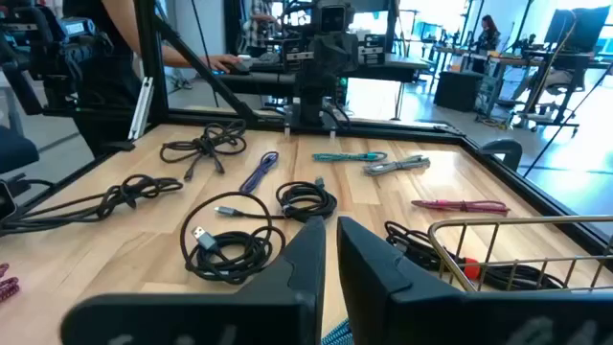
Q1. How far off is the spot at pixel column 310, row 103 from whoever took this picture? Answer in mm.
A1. 725 millimetres

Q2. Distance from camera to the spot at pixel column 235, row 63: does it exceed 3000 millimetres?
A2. No

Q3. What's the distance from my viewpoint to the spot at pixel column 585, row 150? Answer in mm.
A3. 3560 millimetres

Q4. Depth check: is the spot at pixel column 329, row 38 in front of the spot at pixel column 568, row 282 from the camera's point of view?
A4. No

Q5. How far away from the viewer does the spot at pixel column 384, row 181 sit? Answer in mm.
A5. 546 millimetres

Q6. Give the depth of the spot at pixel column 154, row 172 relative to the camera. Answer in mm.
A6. 520 millimetres

